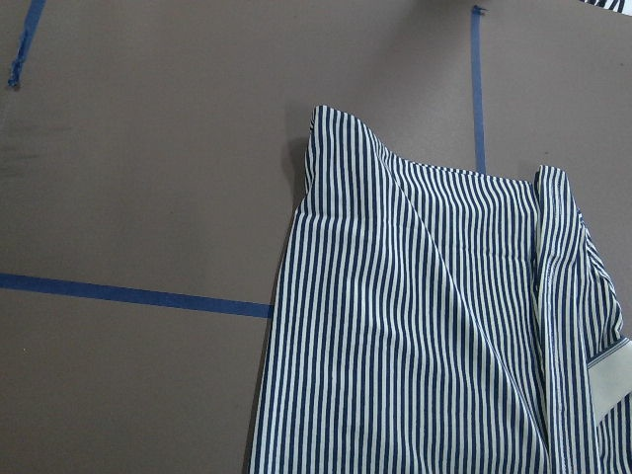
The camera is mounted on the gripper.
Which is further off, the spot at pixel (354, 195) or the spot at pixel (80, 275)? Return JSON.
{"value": "spot at pixel (354, 195)"}
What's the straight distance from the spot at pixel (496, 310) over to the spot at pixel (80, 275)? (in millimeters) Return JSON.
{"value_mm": 320}
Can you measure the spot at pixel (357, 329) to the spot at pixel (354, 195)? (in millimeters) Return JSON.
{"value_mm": 106}
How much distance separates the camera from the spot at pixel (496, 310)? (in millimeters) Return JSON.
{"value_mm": 379}
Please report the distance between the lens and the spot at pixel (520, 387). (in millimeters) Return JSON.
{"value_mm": 362}
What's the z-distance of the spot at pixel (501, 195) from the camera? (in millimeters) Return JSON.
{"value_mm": 411}
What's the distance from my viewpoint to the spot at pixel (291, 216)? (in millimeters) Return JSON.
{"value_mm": 369}
